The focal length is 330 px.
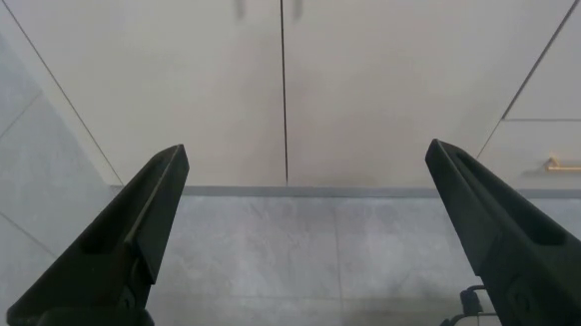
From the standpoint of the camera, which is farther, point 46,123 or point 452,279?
point 452,279

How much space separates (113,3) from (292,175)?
17.73 inches

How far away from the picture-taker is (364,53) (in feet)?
1.630

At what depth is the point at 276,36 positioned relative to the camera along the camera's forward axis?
0.473m

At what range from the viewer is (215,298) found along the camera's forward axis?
66.3 cm

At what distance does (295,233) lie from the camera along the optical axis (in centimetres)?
77.5

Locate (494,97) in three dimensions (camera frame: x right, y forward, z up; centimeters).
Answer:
(35.0, 56.1, 11.3)

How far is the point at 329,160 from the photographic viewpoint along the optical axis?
683mm

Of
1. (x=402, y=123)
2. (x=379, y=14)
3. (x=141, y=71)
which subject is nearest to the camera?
(x=379, y=14)

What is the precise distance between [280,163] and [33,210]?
1.460 ft

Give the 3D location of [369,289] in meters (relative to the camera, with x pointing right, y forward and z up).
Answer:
(0.168, 0.690, -0.270)

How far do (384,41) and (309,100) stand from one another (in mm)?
151

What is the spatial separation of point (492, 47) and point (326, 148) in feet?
1.044

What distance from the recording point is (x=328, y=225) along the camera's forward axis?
791 millimetres

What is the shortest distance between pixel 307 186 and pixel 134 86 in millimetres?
462

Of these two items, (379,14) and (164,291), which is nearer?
(379,14)

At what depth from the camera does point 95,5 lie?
43.6cm

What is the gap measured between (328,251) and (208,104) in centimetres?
42.5

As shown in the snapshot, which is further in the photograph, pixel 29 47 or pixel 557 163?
pixel 557 163

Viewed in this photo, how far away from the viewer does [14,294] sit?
493 mm

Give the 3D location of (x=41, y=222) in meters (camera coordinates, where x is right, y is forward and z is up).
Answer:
(-0.429, 0.544, -0.103)

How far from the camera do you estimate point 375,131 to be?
0.622m

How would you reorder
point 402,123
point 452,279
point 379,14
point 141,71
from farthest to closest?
1. point 452,279
2. point 402,123
3. point 141,71
4. point 379,14
